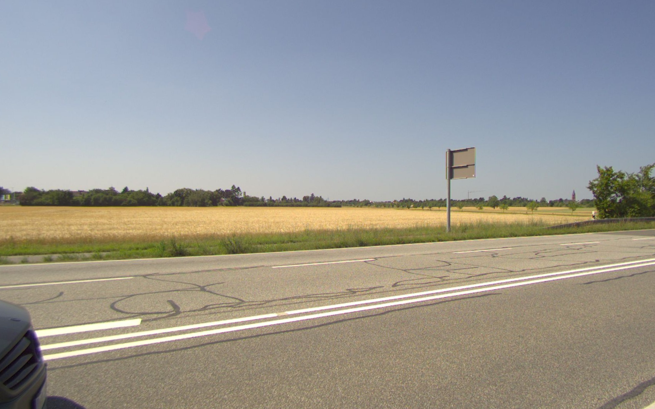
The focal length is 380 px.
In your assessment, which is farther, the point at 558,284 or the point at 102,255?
the point at 102,255

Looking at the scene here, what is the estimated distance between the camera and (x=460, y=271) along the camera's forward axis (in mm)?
8041

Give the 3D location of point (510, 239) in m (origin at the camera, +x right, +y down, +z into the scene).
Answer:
(7.56, 1.41, 16.04)

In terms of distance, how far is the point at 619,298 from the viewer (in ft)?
20.1

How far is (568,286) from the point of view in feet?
22.1

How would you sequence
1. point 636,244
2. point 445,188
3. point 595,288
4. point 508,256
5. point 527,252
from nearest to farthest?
point 595,288, point 508,256, point 527,252, point 636,244, point 445,188

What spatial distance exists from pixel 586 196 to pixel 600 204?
1.39 metres

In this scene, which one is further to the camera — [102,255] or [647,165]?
[647,165]

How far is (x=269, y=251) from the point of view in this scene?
12438 mm

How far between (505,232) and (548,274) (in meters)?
13.1

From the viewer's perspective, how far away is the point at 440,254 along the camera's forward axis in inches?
431

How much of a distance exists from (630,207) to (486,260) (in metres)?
37.4

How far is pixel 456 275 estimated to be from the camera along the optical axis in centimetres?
759

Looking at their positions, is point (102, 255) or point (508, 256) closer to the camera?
point (508, 256)

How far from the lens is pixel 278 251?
12.0 meters

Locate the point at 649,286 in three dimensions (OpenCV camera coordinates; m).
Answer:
(5.70, 1.40, 6.94)

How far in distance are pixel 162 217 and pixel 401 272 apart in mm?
42582

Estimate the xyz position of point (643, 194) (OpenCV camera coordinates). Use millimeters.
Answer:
(30600, -966, 37747)

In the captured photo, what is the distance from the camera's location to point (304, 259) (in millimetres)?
10012

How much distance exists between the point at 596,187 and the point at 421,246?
1314 inches

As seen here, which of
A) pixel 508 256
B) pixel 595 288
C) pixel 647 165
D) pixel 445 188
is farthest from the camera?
pixel 647 165

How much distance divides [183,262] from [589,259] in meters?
10.3

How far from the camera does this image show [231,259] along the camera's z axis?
993cm
